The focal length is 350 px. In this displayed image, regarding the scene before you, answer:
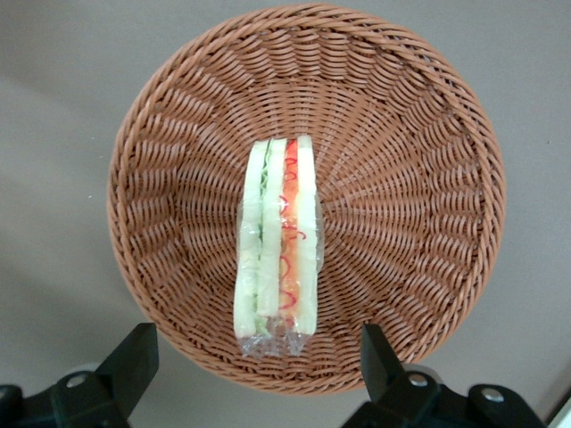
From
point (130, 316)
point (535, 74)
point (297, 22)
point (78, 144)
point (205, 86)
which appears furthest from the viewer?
point (130, 316)

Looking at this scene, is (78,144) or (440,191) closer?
(440,191)

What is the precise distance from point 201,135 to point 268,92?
0.215 ft

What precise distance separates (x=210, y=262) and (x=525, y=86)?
0.303 m

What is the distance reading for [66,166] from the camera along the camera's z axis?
12.20 inches

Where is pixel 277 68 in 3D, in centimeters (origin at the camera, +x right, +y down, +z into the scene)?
(-0.8, -11.6, 26.5)

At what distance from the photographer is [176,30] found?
0.284 meters

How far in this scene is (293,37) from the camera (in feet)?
0.781

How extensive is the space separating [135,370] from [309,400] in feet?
0.875

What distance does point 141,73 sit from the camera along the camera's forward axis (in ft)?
0.956

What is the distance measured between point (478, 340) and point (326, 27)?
304mm

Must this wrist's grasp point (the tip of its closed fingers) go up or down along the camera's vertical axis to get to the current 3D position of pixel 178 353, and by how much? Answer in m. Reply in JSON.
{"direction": "down", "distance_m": 0.082}

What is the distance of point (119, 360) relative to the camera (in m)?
0.117

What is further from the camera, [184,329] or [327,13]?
[184,329]

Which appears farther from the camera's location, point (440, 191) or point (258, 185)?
point (440, 191)

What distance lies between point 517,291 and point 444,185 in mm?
134

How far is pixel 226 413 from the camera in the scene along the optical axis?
1.164 ft

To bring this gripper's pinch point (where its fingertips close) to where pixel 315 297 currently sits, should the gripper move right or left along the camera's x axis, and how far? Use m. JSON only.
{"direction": "right", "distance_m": 0.029}

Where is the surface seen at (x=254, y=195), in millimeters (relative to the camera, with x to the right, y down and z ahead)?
(-23, -16, 237)

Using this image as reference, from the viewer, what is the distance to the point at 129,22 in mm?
284

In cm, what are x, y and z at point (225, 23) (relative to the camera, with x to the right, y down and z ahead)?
(-4.2, -13.0, 22.8)

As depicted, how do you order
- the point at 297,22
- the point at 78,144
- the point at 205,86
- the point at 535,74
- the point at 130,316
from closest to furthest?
the point at 297,22, the point at 205,86, the point at 535,74, the point at 78,144, the point at 130,316

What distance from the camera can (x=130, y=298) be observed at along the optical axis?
334 mm

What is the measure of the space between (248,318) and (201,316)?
11.9 centimetres

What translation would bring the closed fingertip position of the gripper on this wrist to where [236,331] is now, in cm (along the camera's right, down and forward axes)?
(-1.6, 1.0, 2.9)

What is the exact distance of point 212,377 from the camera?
0.347 m

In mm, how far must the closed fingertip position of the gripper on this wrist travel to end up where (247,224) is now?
80
